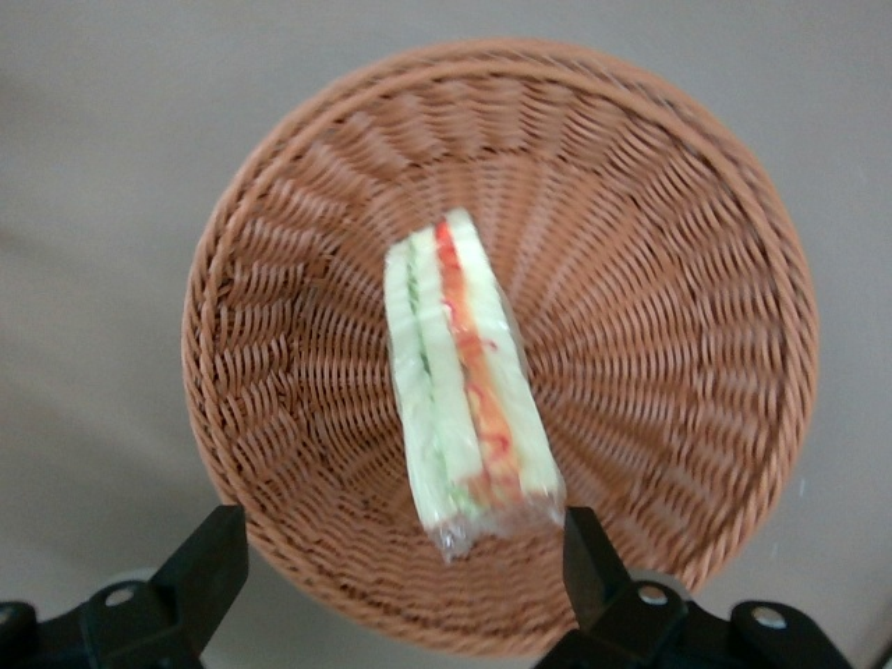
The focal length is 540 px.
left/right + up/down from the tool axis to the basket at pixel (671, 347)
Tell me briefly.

12.8 centimeters right and 2.9 centimeters up.

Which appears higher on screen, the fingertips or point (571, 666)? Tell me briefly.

In the image, the fingertips appear higher than point (571, 666).

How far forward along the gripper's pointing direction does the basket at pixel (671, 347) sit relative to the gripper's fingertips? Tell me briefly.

12.3 centimeters in the pointing direction.

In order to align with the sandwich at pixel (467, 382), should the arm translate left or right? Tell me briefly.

Right!

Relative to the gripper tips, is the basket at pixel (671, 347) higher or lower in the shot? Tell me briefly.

In the shot, the basket at pixel (671, 347) appears higher than the gripper tips.

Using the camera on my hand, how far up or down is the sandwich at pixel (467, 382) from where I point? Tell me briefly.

You need 3.0 centimeters up.

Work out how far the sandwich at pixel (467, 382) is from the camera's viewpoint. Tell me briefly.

The camera is 20.2 centimeters from the sandwich at pixel (467, 382).

